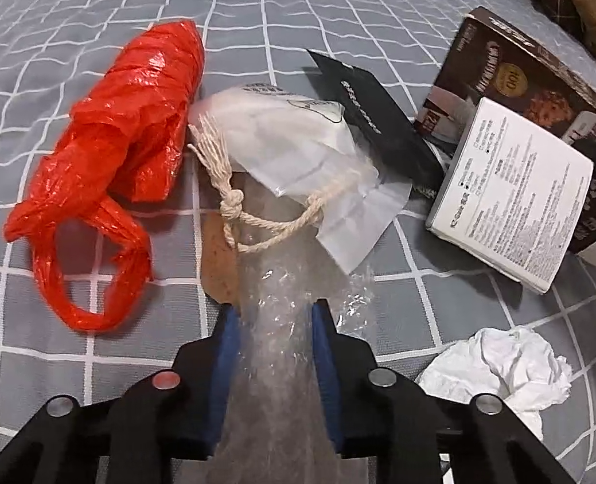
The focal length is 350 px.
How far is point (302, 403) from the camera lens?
0.111 metres

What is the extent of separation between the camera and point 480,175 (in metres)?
0.142

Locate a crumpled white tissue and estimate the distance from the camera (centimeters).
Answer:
(499, 371), 12.2 centimeters

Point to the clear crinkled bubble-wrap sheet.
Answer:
[281,371]

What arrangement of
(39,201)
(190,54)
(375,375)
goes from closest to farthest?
(375,375), (39,201), (190,54)

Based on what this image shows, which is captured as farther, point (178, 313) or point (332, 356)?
point (178, 313)

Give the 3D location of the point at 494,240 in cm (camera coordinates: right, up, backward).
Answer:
(9.0, 0.0, -14.3)

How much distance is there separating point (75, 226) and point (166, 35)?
0.358ft

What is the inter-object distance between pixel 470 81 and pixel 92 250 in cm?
21.2

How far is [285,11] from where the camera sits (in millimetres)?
283

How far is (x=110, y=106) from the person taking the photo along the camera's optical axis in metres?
0.125

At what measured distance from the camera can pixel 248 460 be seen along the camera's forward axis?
4.03 inches

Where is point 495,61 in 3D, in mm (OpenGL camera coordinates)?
(106, 93, -146)

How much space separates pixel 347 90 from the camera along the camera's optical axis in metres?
0.213

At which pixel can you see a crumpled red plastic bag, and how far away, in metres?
[121, 153], 0.123 metres

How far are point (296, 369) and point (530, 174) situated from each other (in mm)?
132

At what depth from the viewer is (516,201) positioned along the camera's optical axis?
138 mm

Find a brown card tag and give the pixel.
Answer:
(218, 256)

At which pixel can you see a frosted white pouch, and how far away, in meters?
(304, 141), 0.135 meters

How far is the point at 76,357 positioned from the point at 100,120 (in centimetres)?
9.7

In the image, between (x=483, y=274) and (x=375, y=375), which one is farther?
(x=483, y=274)

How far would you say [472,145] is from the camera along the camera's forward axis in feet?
0.466
